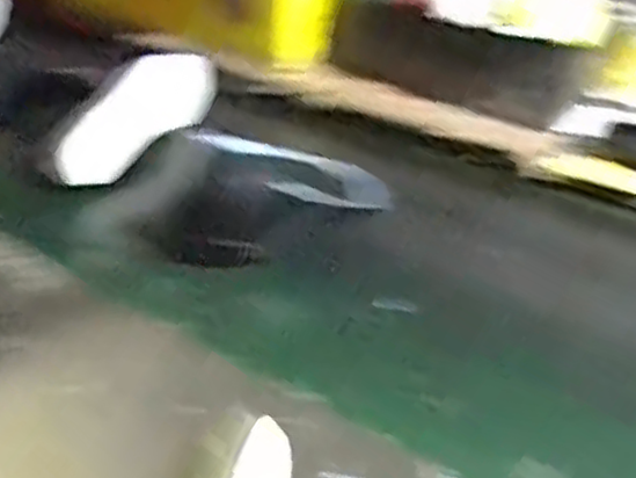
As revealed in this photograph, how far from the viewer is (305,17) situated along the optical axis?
41.48 inches

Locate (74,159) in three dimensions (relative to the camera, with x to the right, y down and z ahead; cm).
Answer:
(-25.3, -8.2, 82.9)

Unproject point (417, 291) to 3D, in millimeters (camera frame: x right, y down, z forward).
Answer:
(91, 51, 804)

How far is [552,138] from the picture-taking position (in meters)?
0.945

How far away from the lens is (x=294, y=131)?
1.035m

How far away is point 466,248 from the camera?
83.7cm

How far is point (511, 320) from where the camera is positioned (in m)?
0.822

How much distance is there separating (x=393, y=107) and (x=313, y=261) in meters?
0.331

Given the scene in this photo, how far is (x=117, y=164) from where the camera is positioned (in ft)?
2.836

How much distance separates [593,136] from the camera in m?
0.945

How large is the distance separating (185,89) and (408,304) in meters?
0.372

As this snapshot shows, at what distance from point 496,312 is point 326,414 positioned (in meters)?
0.292

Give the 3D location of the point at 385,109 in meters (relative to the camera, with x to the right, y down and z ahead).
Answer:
(0.077, -0.156, 1.029)

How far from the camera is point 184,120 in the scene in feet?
3.135

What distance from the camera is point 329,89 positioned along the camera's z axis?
3.453 feet

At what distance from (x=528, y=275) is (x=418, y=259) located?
0.113m

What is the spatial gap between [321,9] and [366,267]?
415mm
